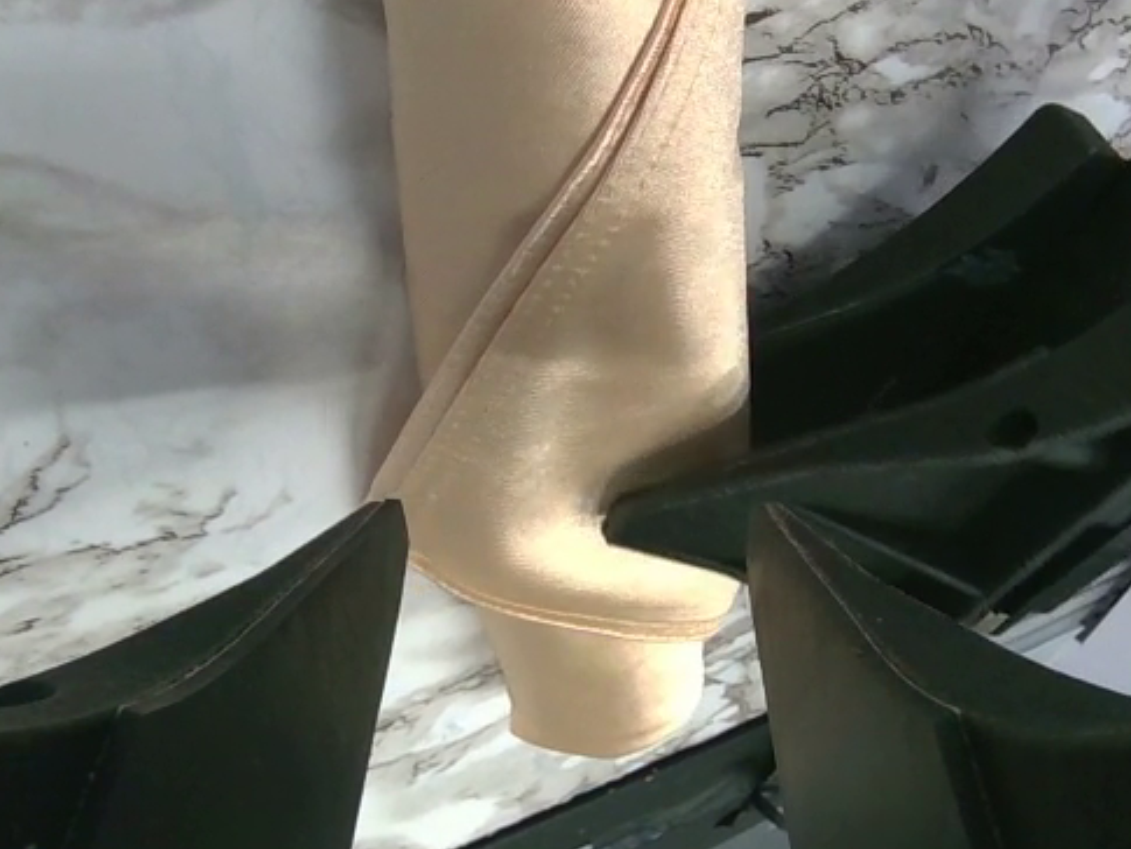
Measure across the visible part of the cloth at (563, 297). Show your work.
Actual size ≈ 6.0 cm
Edges: (411, 297), (745, 297)
Apparent size = 745 - 411 = 334 px
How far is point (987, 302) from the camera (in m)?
0.208
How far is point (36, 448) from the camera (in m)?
0.145
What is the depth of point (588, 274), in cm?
14.9
